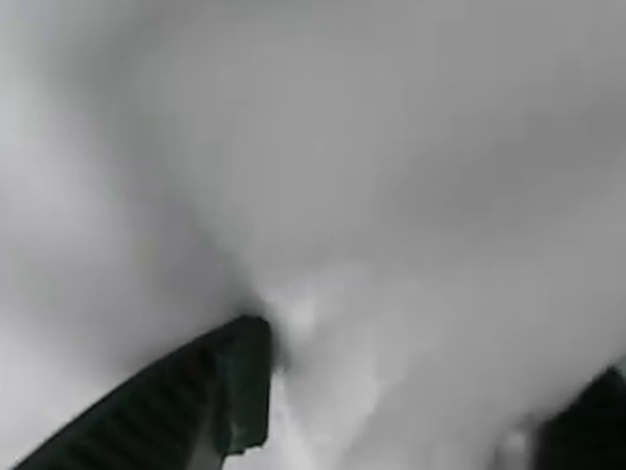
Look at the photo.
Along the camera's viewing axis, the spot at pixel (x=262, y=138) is 10 cm out.
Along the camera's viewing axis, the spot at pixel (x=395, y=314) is 11 cm out.
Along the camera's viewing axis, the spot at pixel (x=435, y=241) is 10 cm out.
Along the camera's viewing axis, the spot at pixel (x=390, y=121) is 10 cm out.
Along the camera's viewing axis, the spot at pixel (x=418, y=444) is 12 cm out.
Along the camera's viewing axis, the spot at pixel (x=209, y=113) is 10 cm out.
